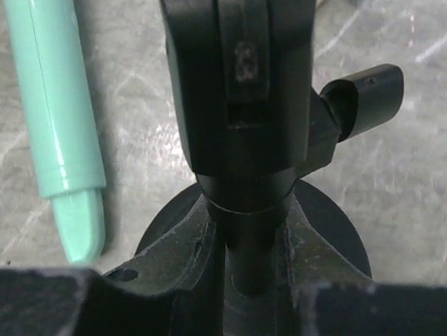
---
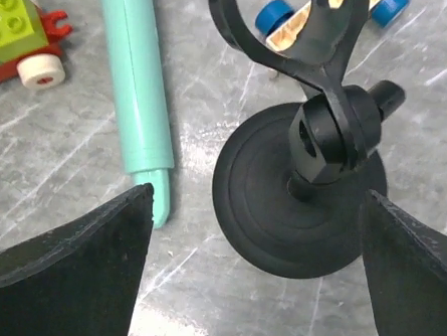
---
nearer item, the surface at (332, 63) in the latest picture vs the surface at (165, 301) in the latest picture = surface at (332, 63) in the latest picture
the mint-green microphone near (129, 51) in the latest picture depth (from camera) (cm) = 27.9
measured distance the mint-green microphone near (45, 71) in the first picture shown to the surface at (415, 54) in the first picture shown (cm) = 19.8
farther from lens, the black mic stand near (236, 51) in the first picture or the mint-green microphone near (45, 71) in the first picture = mint-green microphone
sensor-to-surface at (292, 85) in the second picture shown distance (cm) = 30.0
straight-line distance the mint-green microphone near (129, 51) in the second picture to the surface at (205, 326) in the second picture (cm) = 18.2
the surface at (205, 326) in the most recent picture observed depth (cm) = 28.9
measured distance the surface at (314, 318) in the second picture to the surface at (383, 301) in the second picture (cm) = 18.1
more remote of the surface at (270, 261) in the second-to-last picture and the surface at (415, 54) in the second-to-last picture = surface at (415, 54) in the second-to-last picture
